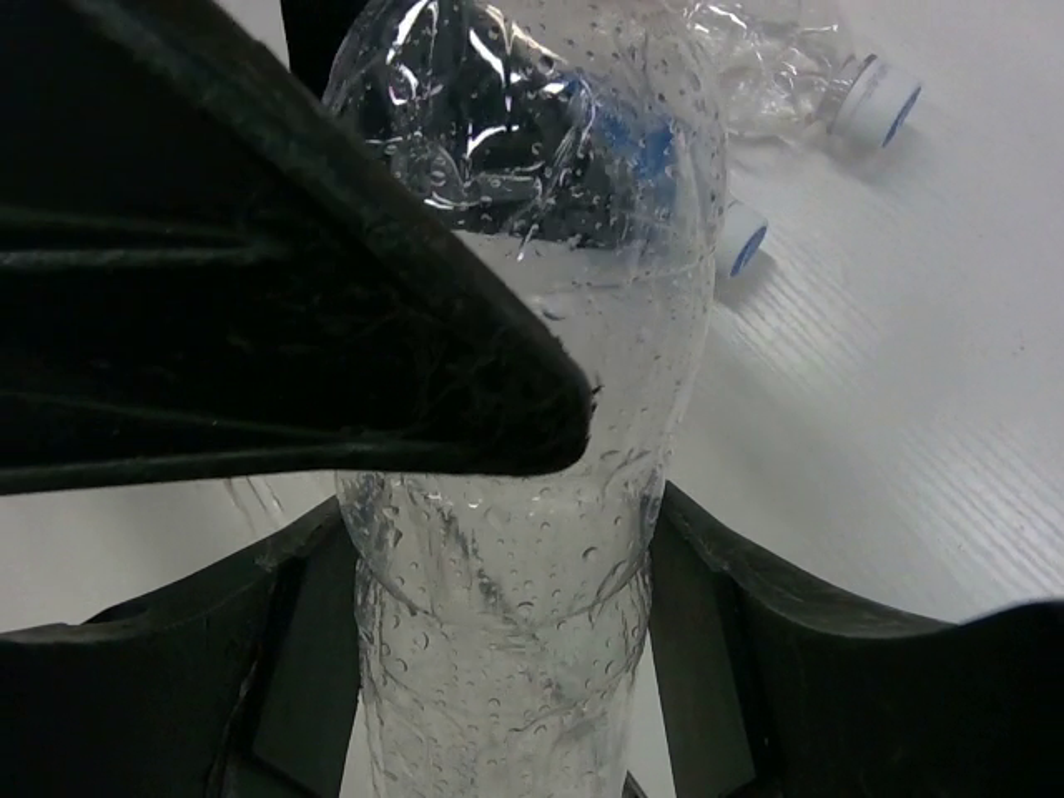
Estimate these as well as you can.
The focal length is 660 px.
If the bottle at x=792, y=75 swapped spots with whatever lies at the centre of the frame, would the bottle at x=792, y=75 head left or right?

left

If the white cap at x=876, y=107 swapped spots with whatever lies at the centre of the frame, would the centre item head left or right?

right

